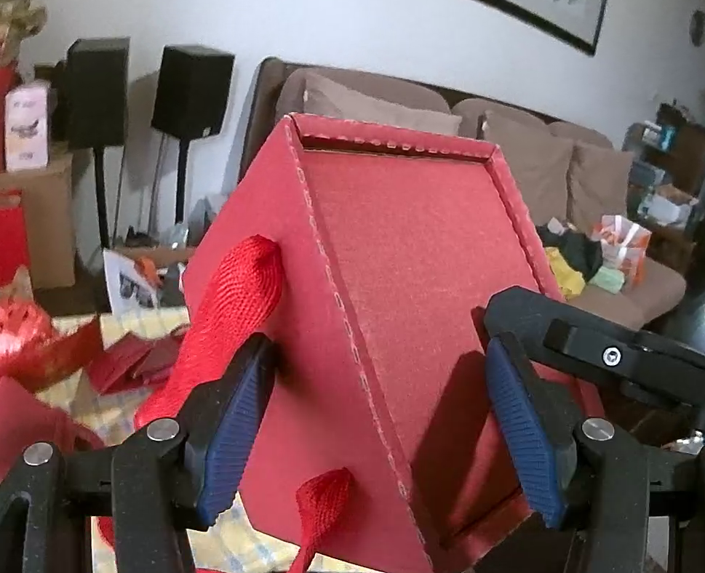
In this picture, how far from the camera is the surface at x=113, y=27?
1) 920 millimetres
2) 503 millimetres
1) 920 millimetres
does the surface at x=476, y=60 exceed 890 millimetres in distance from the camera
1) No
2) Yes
2) Yes
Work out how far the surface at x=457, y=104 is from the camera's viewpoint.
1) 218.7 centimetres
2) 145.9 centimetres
2) 145.9 centimetres
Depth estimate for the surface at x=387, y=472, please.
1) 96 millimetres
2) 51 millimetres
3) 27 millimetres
1) 96 millimetres
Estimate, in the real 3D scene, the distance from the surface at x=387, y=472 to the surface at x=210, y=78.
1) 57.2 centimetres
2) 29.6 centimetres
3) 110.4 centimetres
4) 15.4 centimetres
3) 110.4 centimetres
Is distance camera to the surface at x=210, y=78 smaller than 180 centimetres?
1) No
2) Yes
2) Yes
